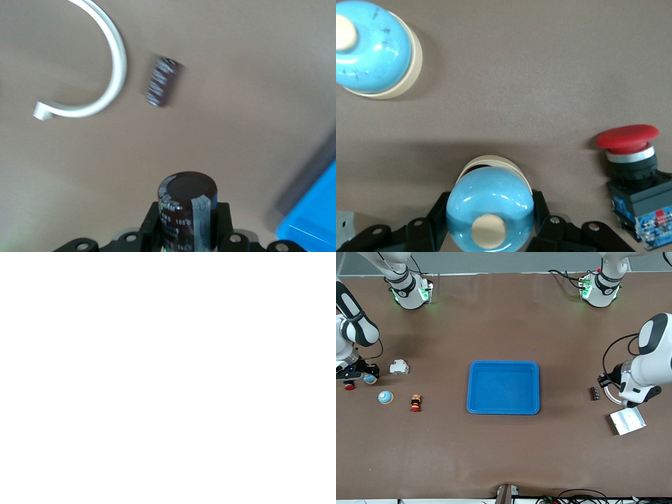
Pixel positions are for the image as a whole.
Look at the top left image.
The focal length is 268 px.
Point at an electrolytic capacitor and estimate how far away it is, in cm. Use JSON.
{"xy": [187, 199], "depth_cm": 12.5}
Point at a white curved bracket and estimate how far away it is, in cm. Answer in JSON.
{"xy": [119, 64], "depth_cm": 34.3}
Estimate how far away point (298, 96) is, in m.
0.37
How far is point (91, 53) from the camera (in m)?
0.36
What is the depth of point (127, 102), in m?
0.39
